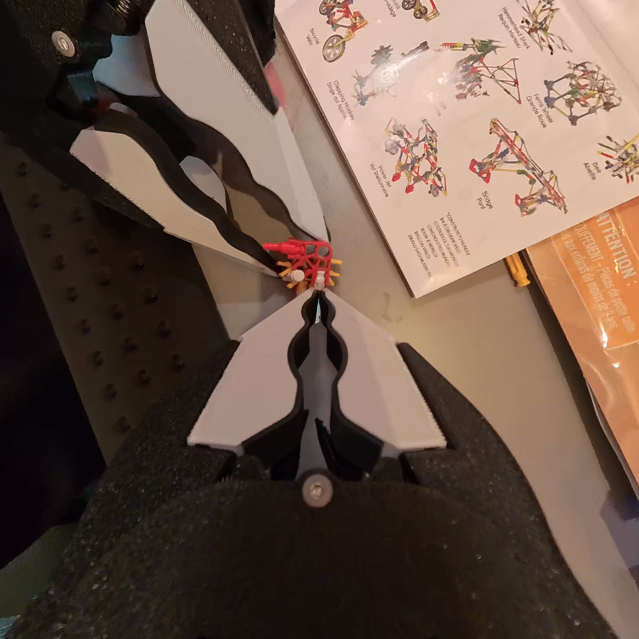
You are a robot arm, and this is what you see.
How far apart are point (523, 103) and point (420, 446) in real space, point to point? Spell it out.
one hundred eighty-two millimetres
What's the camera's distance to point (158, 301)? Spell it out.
one hundred sixty millimetres
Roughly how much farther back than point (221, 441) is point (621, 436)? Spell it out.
seventy-one millimetres
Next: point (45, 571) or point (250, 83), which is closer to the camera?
point (250, 83)
